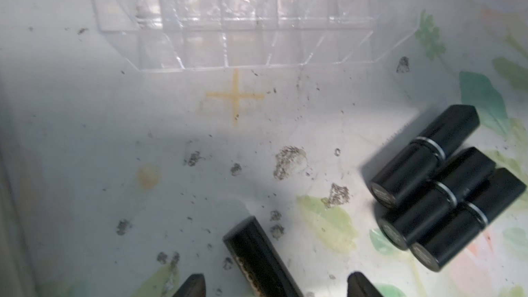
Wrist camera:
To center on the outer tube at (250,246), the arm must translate left.
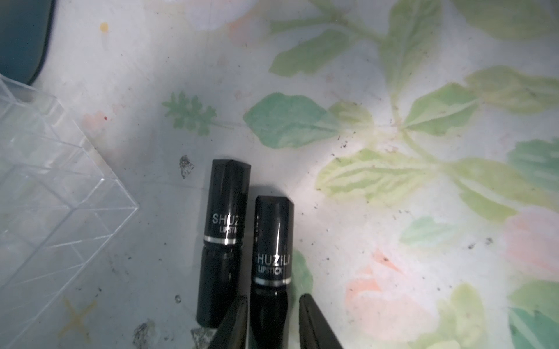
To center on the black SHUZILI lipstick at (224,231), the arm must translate left.
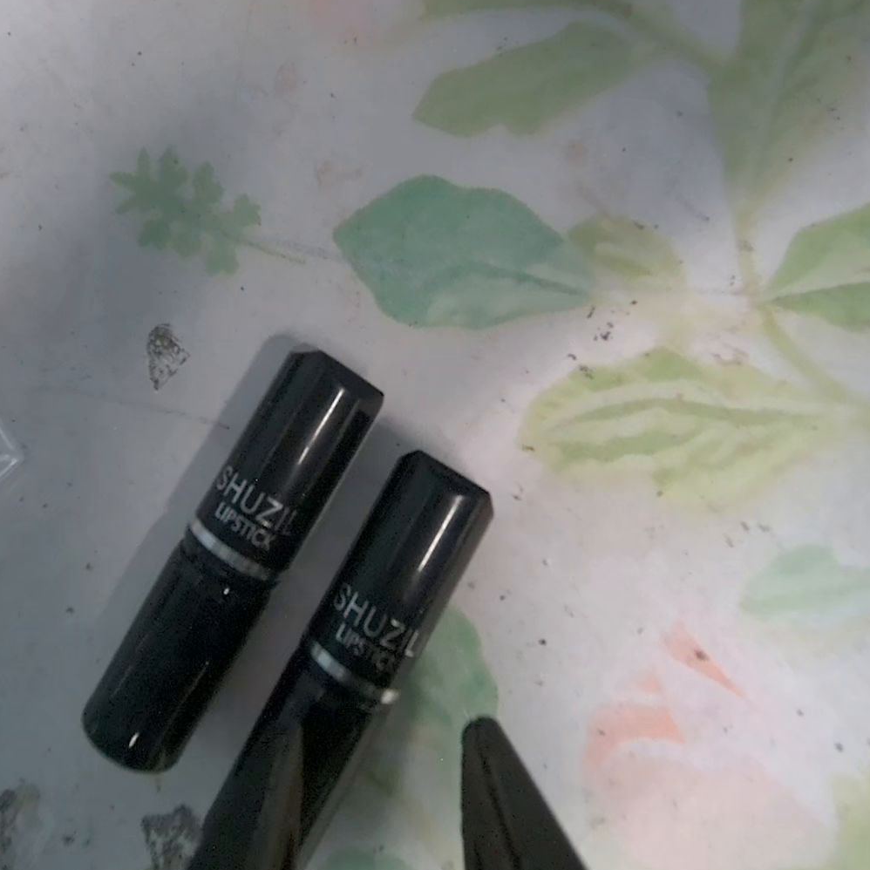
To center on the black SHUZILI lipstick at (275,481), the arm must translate left.
